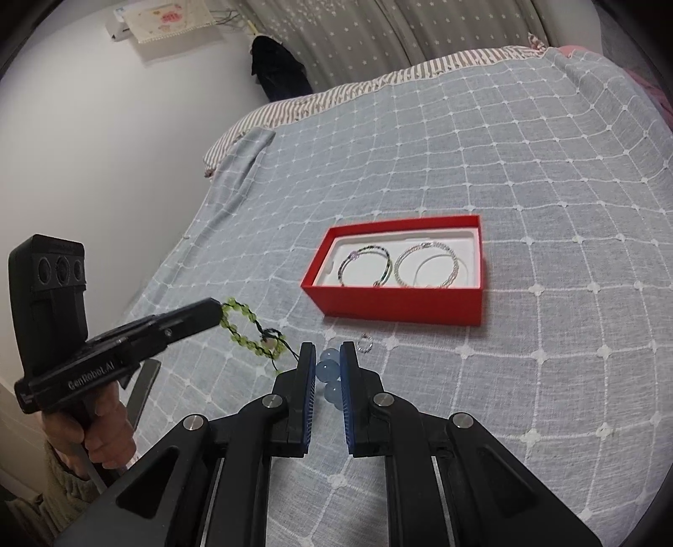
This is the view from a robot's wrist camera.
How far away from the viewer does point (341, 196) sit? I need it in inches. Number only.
19.7
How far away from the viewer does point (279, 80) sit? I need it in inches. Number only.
77.1
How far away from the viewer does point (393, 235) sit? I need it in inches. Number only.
10.9
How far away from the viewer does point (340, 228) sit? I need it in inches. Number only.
12.2
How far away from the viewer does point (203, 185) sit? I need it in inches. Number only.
69.0
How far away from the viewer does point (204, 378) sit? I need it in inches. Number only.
13.0
